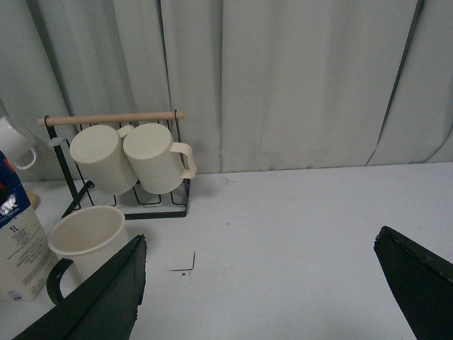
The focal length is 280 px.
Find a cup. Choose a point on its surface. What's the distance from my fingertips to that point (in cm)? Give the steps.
Where the fingertips would meet: pixel (249, 236), depth ≈ 10.0 cm
Cup: pixel (85, 238), depth ≈ 40.7 cm
Ahead = object depth − fingertip depth = 40.7 − 10.0 = 30.7 cm
Right of the fingertips ≈ -21.3 cm
Down from the fingertips ≈ 7.2 cm
Total distance = √(ahead² + right² + down²) = √(30.7² + (-21.3)² + 7.2²) = 38.1 cm
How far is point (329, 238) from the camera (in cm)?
46.8
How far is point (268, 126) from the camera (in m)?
0.576
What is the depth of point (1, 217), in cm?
32.1
